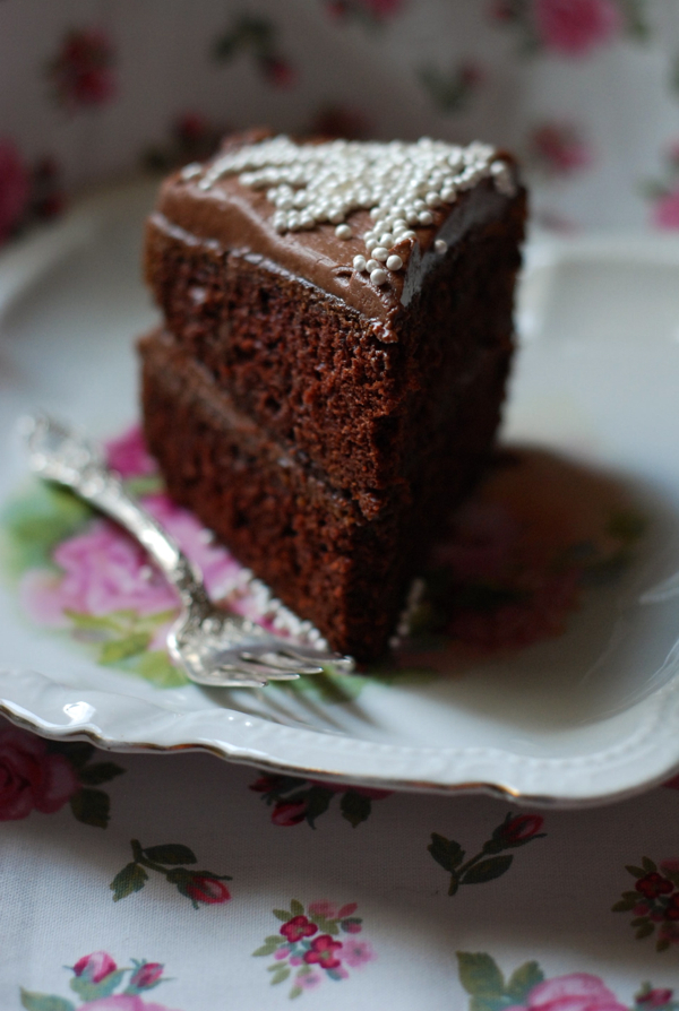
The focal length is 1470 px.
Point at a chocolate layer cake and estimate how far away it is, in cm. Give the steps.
Pixel: (332, 357)
Opposite edges: (327, 638), (350, 145)
Size in the image = sqrt((350 - 327)**2 + (638 - 145)**2) = 494 px
True size ~ 10.1 cm
Depth = focal length * true size / size in the image = 1470 * 10.1 / 494 = 30.1 cm
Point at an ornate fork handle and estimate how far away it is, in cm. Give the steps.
Pixel: (108, 499)
Opposite edges: (24, 420), (207, 601)
Size in the image = sqrt((207 - 24)**2 + (601 - 420)**2) = 257 px
True size ~ 5.9 cm
Depth = focal length * true size / size in the image = 1470 * 5.9 / 257 = 33.7 cm
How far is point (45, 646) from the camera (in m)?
0.298
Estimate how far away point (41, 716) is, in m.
0.266
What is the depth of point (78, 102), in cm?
43.4
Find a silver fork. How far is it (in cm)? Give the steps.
Pixel: (197, 619)
Opposite edges: (25, 420), (276, 680)
Size in the image = sqrt((276 - 25)**2 + (680 - 420)**2) = 361 px
True size ~ 7.4 cm
Depth = focal length * true size / size in the image = 1470 * 7.4 / 361 = 30.1 cm
